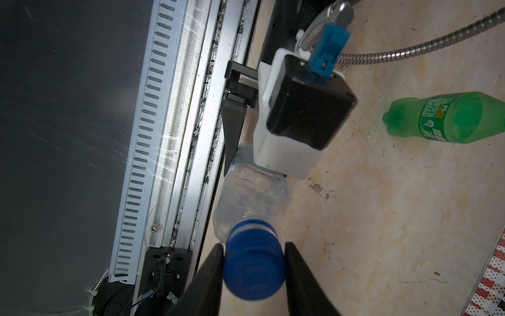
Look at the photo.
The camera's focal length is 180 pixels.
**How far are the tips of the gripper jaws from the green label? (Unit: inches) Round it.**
about 12 in

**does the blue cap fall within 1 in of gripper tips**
yes

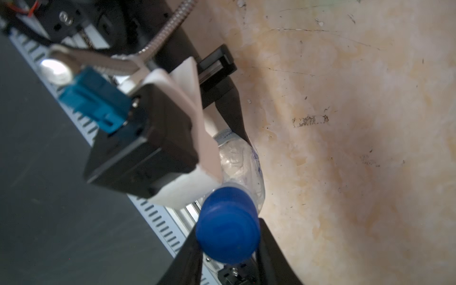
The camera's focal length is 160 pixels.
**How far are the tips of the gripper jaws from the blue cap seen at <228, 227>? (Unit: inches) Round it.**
about 1 in

